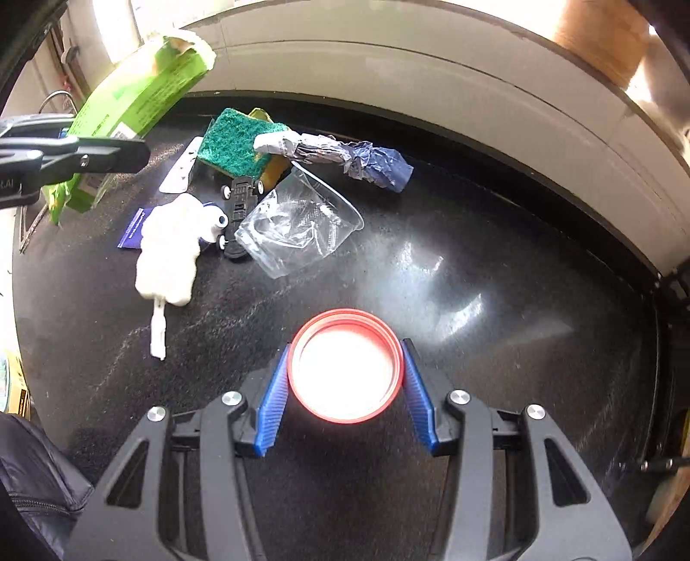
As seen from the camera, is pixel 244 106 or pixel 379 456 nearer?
pixel 379 456

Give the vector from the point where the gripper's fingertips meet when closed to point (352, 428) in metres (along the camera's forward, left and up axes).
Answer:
(0.014, -0.002, -0.052)

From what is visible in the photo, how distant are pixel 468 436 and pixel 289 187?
0.17 meters

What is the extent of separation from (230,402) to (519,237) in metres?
0.25

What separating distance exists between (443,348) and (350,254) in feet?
0.31

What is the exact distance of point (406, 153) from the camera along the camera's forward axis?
0.25 m

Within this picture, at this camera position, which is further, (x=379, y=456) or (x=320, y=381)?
(x=379, y=456)

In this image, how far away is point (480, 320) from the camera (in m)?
0.17

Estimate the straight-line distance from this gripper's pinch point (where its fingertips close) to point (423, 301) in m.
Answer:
0.08

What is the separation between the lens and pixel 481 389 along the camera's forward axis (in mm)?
152

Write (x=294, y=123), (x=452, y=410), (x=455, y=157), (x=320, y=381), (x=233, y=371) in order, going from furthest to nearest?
(x=294, y=123)
(x=455, y=157)
(x=233, y=371)
(x=320, y=381)
(x=452, y=410)

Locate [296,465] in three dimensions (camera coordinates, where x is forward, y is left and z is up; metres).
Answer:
(0.132, 0.031, -0.112)

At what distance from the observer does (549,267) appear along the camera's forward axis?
194 mm

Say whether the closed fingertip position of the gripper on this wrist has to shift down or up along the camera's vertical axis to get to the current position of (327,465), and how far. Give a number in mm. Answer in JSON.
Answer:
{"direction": "down", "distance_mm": 74}

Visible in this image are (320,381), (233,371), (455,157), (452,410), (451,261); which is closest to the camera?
(452,410)

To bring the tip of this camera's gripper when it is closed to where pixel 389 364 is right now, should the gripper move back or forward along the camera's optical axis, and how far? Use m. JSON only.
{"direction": "back", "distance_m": 0.021}

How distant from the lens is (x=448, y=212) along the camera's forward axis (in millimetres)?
218

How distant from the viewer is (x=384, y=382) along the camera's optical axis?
0.10 metres

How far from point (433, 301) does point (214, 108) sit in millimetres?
401

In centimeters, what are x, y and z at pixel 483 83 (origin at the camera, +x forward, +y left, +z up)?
(15.6, -11.7, 17.1)

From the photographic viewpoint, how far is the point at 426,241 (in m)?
0.20

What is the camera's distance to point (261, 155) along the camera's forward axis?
8.04 inches

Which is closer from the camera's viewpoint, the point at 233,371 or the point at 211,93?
the point at 233,371

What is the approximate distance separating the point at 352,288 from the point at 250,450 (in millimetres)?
135

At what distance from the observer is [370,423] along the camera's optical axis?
0.14m

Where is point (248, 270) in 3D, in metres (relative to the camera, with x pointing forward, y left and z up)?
(0.191, 0.075, 0.009)

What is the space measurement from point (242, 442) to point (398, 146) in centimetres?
27.7
